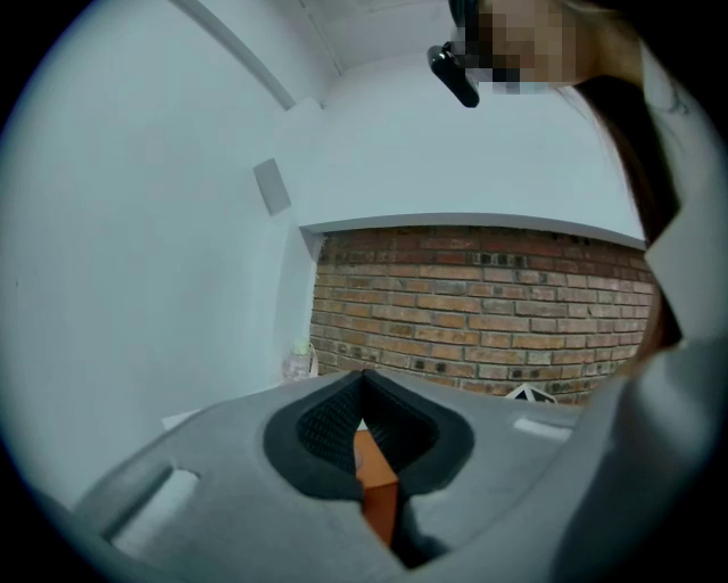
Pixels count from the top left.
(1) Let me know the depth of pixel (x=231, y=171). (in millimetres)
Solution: 497 mm
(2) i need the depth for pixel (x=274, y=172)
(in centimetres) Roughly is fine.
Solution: 58 cm
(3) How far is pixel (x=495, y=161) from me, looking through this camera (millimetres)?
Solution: 437 mm
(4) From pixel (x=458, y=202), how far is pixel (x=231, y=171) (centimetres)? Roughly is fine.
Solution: 85 cm
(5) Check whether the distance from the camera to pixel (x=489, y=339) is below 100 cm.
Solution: yes
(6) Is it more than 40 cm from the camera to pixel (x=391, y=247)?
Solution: yes
